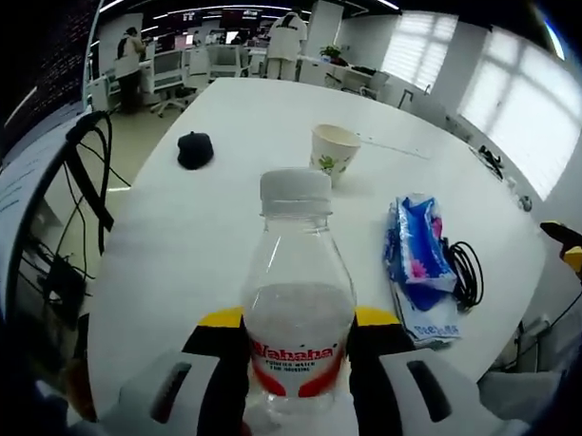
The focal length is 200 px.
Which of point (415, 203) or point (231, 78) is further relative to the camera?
point (231, 78)

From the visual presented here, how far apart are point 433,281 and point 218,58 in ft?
9.334

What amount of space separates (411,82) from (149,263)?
434.2 centimetres

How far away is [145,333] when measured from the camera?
5.31 inches

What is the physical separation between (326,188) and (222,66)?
2.783 m

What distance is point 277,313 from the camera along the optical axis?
72mm

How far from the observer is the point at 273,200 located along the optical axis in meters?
0.079

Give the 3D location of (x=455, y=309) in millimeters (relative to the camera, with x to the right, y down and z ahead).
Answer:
(232, 129, 189)

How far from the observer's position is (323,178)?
0.263 feet

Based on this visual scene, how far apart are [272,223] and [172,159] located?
320 mm

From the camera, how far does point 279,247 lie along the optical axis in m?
0.080

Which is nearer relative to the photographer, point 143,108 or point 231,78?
point 231,78

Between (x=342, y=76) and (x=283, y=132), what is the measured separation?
364.4cm

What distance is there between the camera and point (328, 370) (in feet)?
0.243

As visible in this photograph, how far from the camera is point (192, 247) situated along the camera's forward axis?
210 mm

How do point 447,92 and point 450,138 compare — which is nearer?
point 450,138

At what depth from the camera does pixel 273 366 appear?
0.073m

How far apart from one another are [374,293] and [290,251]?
7.01 inches

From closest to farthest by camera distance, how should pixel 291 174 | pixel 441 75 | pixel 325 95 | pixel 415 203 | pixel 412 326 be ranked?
pixel 291 174 < pixel 412 326 < pixel 415 203 < pixel 325 95 < pixel 441 75

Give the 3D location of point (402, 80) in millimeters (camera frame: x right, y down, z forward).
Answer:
(2192, -2771, 2839)

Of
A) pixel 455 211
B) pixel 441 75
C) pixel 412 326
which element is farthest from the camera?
pixel 441 75

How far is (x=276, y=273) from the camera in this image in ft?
0.253

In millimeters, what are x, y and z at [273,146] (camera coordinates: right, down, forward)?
(-35, -137, 370)
